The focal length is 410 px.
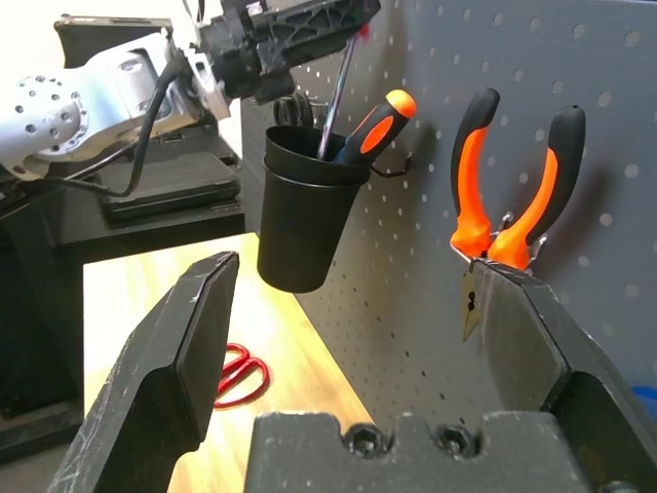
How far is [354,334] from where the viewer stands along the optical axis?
1.538 feet

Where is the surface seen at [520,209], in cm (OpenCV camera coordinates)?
(11.6, -2.1, 23.7)

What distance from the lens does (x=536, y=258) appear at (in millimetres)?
232

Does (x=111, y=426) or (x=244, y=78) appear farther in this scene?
(x=244, y=78)

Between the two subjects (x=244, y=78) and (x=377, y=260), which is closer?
(x=244, y=78)

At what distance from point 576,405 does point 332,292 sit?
42.9 cm

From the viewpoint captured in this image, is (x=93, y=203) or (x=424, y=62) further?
(x=93, y=203)

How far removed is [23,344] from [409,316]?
99.5cm

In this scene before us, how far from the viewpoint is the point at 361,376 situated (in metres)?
0.472

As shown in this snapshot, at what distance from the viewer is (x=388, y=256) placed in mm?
373

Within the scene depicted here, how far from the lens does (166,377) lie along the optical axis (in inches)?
3.19

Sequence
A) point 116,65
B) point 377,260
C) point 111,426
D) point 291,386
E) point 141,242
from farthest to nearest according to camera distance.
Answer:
point 141,242
point 291,386
point 377,260
point 116,65
point 111,426

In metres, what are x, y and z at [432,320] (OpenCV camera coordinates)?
(0.089, 0.061, 0.331)

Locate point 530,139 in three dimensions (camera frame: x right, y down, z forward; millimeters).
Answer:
(114, -58, 222)

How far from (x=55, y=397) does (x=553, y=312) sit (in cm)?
130.2

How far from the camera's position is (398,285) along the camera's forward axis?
36.7cm

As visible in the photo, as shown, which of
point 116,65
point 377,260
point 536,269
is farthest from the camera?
point 377,260

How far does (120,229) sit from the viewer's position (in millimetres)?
955

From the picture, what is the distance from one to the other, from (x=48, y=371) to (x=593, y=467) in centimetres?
123.4

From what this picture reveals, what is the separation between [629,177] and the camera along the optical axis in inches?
7.13

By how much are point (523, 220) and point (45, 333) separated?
3.587 feet

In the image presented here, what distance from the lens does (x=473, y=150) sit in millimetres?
204

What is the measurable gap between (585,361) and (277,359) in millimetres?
488
